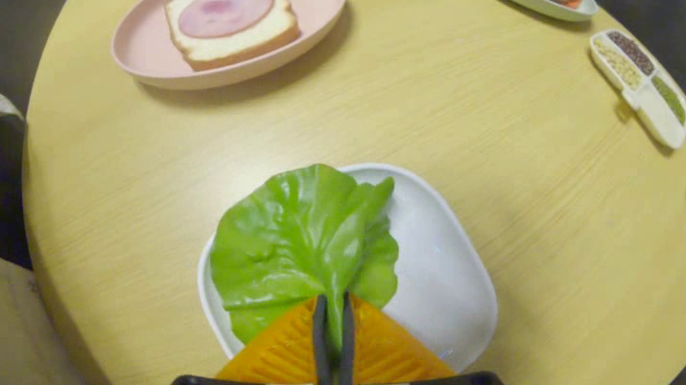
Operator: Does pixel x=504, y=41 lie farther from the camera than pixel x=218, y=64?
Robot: yes
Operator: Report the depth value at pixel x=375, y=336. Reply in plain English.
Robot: 108 mm.
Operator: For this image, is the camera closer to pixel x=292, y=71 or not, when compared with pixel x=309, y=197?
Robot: no
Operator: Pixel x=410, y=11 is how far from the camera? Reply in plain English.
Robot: Its depth is about 250 mm.
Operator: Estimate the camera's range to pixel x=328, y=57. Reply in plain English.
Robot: It's roughly 226 mm from the lens.
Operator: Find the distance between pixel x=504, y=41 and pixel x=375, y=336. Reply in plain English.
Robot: 289 mm or so.
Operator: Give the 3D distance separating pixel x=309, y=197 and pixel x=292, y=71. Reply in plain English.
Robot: It comes to 129 mm.
